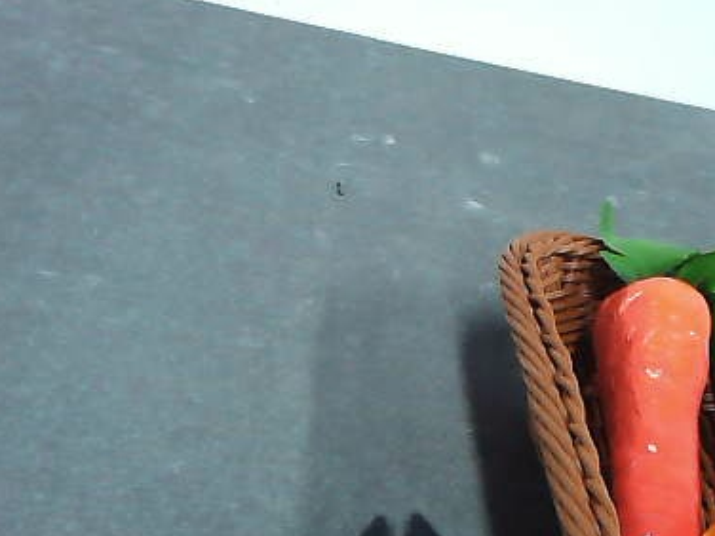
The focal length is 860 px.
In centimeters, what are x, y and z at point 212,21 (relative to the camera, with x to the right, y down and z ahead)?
(-10.9, -18.5, 67.9)

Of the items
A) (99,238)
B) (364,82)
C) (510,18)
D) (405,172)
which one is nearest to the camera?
(99,238)

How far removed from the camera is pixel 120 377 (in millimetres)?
316

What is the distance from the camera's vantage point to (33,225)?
0.390 m

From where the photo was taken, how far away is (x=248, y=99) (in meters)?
0.563

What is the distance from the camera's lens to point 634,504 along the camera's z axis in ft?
0.815

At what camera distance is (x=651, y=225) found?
0.522 m

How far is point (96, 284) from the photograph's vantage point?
1.187 ft

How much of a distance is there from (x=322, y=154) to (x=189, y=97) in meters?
0.095

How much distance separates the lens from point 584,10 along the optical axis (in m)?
0.717

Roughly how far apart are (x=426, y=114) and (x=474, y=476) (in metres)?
0.350

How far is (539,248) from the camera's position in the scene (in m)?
0.323

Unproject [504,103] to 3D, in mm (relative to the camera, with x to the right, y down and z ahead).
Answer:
(112, -124, 659)

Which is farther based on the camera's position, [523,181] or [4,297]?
[523,181]

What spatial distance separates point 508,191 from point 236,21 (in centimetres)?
28.7

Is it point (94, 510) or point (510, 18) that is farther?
point (510, 18)

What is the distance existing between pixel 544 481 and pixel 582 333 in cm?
6.0

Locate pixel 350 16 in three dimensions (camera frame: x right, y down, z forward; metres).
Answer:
(-0.005, -0.205, 0.724)

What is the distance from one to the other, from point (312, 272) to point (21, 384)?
5.59 inches

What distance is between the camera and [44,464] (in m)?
0.275

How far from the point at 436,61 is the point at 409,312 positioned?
1.239ft

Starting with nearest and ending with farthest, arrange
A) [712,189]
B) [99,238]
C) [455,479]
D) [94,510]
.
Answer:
[94,510] → [455,479] → [99,238] → [712,189]

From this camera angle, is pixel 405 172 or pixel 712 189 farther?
pixel 712 189
